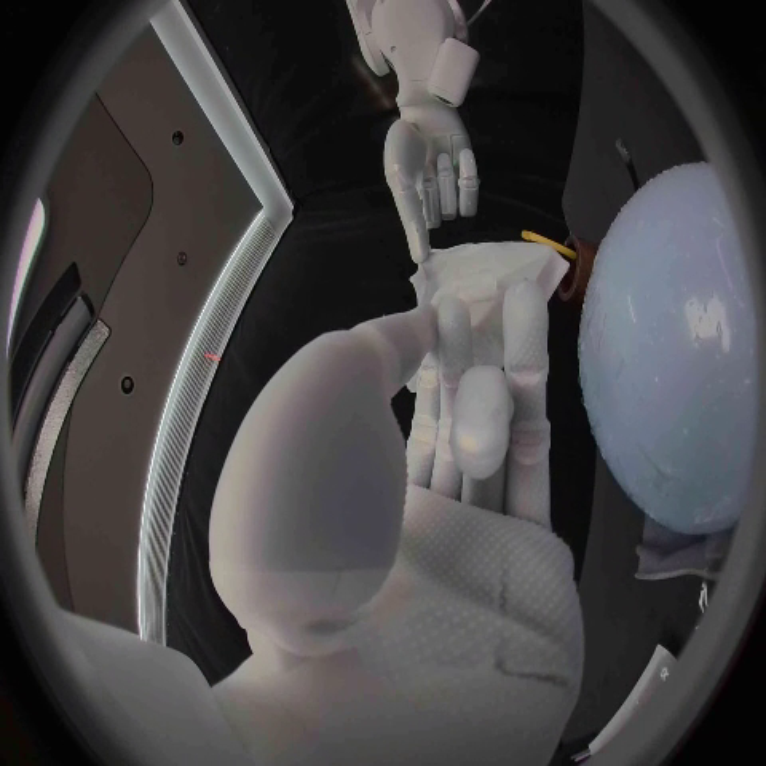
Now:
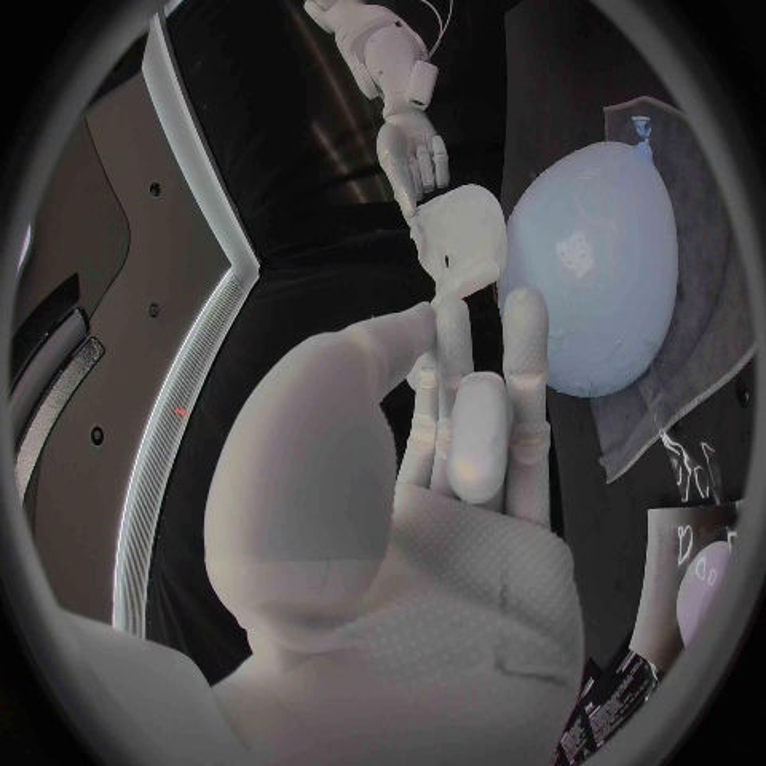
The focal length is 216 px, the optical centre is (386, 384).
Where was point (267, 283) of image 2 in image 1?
[300, 225]
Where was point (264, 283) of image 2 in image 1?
[297, 225]
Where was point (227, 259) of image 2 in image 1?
[258, 201]
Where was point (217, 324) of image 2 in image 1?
[249, 268]
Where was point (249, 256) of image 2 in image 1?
[283, 197]
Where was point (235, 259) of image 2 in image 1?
[267, 200]
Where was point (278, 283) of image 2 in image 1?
[312, 226]
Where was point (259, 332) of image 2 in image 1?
[290, 278]
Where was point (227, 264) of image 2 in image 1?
[258, 205]
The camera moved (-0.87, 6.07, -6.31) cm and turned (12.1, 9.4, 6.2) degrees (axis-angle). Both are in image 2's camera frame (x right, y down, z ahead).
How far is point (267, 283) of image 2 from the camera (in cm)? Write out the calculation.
Match in image 1: (300, 225)
Lens distortion: too large to triangulate
Estimated depth: about 127.4 cm
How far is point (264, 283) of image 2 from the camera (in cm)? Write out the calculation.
Match in image 1: (297, 225)
Lens distortion: too large to triangulate
Estimated depth: about 129.0 cm
